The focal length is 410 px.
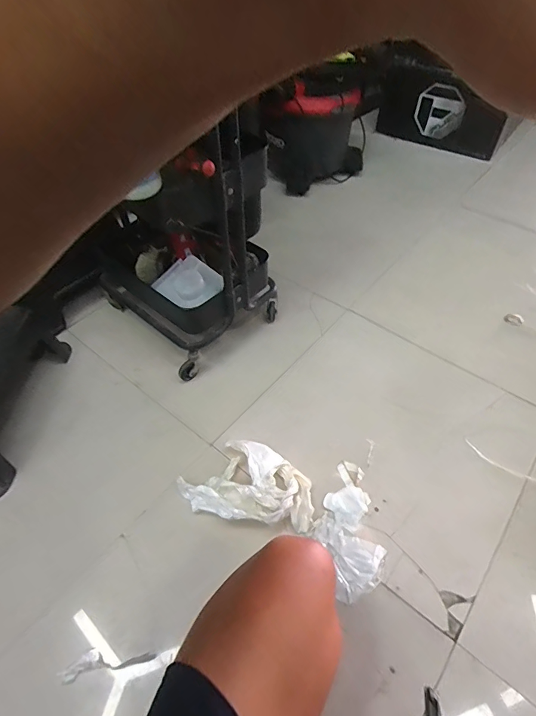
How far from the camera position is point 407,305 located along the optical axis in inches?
55.38

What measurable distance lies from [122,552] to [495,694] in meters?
0.712

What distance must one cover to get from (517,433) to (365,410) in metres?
0.365

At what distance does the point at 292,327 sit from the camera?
1229 mm

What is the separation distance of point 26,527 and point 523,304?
145.8 cm

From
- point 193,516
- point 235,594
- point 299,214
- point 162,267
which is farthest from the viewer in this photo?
point 299,214

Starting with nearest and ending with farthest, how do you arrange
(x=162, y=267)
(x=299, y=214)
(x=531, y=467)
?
(x=531, y=467) < (x=162, y=267) < (x=299, y=214)

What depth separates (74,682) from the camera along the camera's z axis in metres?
0.693

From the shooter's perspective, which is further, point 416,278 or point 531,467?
point 416,278

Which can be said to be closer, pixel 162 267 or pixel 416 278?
pixel 162 267

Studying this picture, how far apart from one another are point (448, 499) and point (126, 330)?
958 millimetres

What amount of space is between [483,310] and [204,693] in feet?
4.134

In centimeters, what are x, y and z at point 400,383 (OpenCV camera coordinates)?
(36.3, 6.9, 112.7)

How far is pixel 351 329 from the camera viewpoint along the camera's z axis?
1.219 metres

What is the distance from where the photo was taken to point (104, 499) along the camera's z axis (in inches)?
35.39

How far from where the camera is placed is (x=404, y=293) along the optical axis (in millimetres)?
1409

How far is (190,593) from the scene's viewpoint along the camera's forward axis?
0.784 m

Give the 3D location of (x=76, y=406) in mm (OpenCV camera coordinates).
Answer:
(-491, 125, 1057)

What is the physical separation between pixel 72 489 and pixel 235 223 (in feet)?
2.282

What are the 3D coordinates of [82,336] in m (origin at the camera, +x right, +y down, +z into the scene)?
(-0.560, -0.064, 1.245)

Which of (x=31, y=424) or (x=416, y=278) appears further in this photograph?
(x=416, y=278)

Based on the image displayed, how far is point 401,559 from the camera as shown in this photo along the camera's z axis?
0.817 meters

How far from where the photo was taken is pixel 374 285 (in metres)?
1.436
